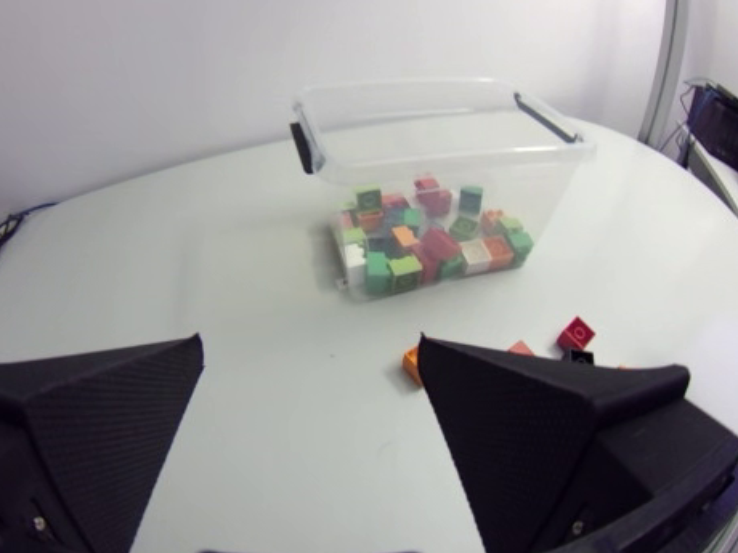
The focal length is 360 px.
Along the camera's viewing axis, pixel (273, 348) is 34.4cm out.
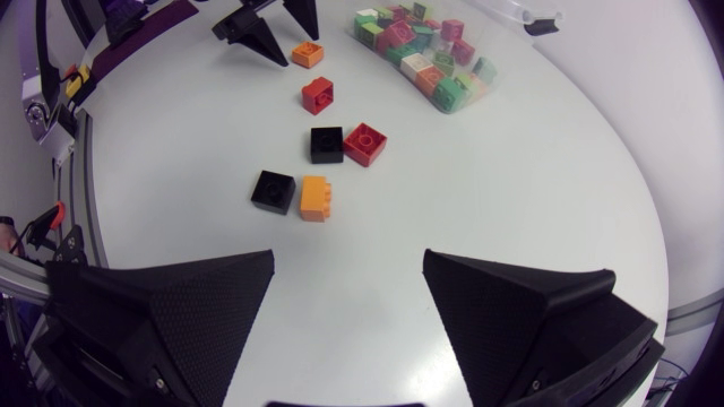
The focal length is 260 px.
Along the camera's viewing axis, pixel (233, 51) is 34.5cm out.
